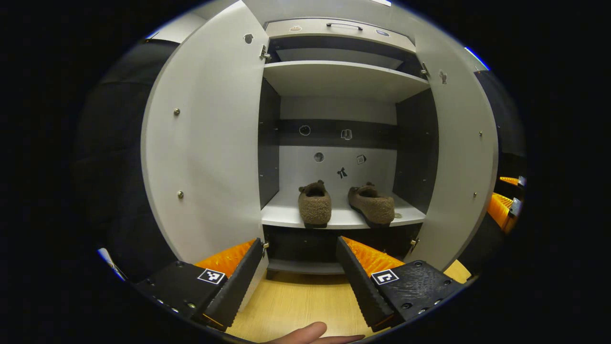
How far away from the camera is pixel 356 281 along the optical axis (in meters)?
0.076

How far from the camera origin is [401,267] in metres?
0.066

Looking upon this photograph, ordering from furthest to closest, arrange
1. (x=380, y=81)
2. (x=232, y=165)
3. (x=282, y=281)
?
(x=282, y=281)
(x=380, y=81)
(x=232, y=165)

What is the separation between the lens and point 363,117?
1.827ft

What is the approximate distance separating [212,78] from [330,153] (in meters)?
0.519

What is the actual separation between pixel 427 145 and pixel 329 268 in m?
0.530

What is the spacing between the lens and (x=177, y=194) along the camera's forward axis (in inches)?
4.52

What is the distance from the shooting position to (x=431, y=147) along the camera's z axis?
1.017ft

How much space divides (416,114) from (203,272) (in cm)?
60.5

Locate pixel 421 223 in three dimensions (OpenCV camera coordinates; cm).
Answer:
(34.9, 16.7, 33.3)

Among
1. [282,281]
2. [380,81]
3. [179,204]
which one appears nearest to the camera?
[179,204]

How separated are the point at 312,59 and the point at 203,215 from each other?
1.972ft

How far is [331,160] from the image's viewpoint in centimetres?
60.6

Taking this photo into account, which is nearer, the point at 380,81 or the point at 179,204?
the point at 179,204

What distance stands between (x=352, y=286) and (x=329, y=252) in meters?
0.464

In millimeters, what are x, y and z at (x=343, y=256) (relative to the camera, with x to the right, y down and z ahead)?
(35, 84, 116)

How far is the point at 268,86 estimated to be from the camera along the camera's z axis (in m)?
0.385

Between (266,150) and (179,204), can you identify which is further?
(266,150)

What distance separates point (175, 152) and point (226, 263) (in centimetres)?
12.6

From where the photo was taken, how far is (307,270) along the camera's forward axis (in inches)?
15.93

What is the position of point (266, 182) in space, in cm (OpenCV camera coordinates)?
(-11.5, 2.9, 45.3)

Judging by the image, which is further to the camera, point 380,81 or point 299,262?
point 299,262

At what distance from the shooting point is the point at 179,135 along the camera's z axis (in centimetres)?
11.2
